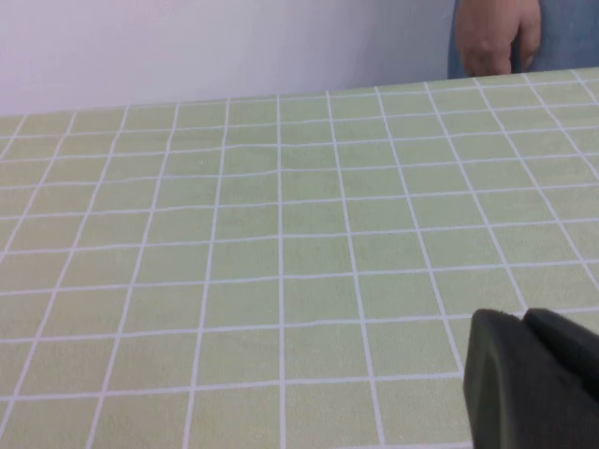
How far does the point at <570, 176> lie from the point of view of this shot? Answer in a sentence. The estimated depth of the point at <570, 176> from the camera is 16.3 inches.
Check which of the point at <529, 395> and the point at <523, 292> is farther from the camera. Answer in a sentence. Of the point at <529, 395> and the point at <523, 292>, the more distant from the viewpoint is the point at <523, 292>.
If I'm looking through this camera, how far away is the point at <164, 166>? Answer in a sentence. Measured from the camera, the point at <164, 166> is 18.5 inches away.
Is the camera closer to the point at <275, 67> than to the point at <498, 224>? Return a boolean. False
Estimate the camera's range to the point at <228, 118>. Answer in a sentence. By my estimate, the point at <228, 118> is 20.5 inches from the camera.
